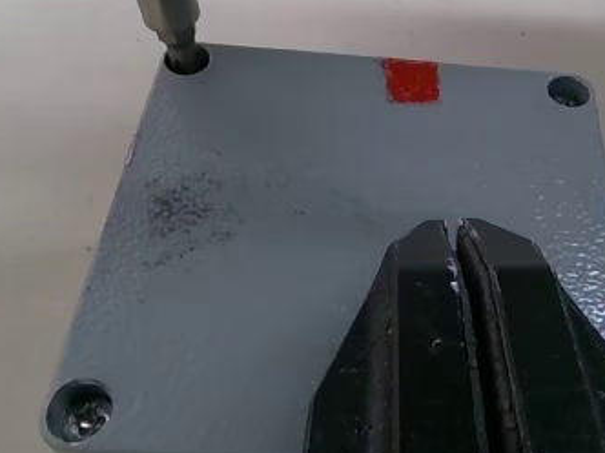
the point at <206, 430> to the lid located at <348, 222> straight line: 35 mm
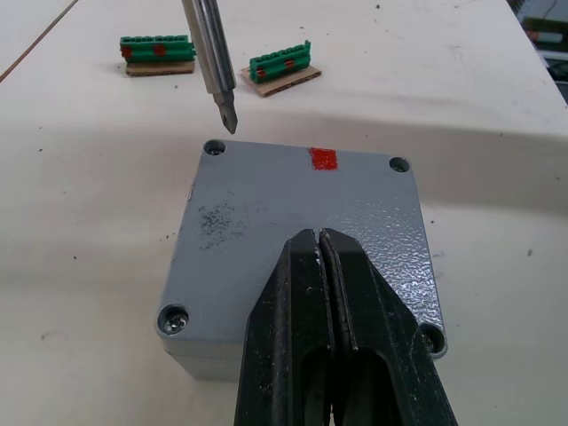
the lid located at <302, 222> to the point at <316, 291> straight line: 39 mm
